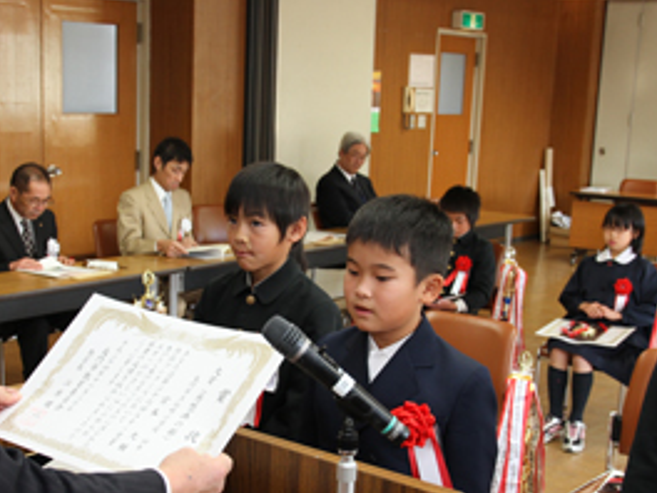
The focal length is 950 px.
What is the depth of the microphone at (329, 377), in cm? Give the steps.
Opposite edges: (267, 320), (402, 443)
Actual size across the view ≈ 22.5 cm
Size in pixels = sqrt((402 - 267)^2 + (443 - 320)^2) = 183 px
Depth = focal length * actual size / size in pixels = 950 * 22.5 / 183 = 116.8 cm
